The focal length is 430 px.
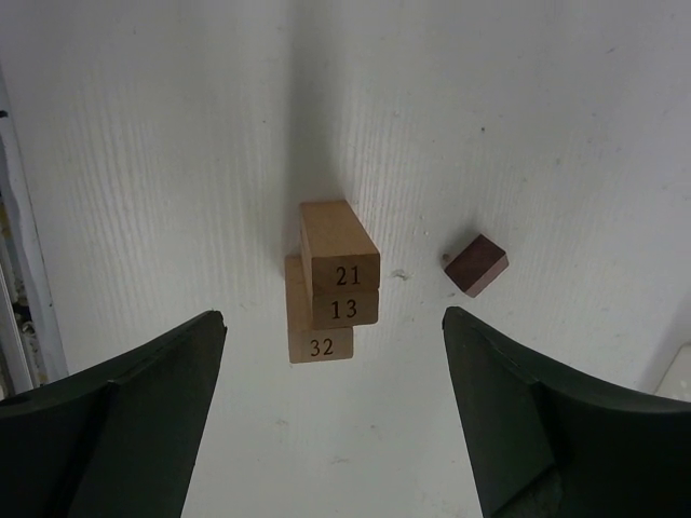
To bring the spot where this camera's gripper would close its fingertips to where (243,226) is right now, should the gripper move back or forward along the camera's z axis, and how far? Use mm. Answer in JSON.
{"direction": "forward", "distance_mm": 65}

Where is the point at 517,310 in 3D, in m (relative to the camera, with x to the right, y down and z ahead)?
(0.105, 0.030, 0.262)

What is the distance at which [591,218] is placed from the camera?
245 mm

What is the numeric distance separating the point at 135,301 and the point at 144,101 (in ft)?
0.326

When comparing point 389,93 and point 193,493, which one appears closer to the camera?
point 389,93

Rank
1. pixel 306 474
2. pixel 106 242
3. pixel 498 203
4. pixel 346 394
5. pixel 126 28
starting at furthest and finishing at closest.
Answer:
1. pixel 306 474
2. pixel 346 394
3. pixel 498 203
4. pixel 106 242
5. pixel 126 28

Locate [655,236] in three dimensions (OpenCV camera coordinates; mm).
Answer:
(188, -15, 258)

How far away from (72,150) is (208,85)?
0.067m

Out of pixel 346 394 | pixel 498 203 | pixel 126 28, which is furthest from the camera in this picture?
pixel 346 394

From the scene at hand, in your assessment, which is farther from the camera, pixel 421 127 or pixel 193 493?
pixel 193 493

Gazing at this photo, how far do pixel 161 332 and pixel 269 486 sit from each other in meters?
0.135

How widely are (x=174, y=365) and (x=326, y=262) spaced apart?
6.1cm

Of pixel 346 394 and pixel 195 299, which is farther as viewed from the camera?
pixel 346 394

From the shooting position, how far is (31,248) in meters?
0.204

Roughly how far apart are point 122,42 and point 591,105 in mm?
224

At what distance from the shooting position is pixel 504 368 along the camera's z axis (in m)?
0.090

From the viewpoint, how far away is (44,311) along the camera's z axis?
219 mm

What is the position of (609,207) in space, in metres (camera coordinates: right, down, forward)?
(0.151, -0.031, 0.244)

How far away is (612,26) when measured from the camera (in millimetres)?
205

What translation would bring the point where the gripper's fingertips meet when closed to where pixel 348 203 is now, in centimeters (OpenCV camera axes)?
(0.6, -4.8, 6.3)

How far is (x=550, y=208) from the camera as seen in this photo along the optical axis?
0.782ft

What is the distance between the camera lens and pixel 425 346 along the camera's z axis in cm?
26.1

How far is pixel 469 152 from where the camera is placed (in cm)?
21.8

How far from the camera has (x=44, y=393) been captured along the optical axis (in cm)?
7.9

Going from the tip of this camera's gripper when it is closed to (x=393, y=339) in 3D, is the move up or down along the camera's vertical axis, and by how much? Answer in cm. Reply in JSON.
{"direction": "down", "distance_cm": 2.7}

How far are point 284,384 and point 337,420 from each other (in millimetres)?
45

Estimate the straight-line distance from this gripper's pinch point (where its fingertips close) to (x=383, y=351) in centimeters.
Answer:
11.7
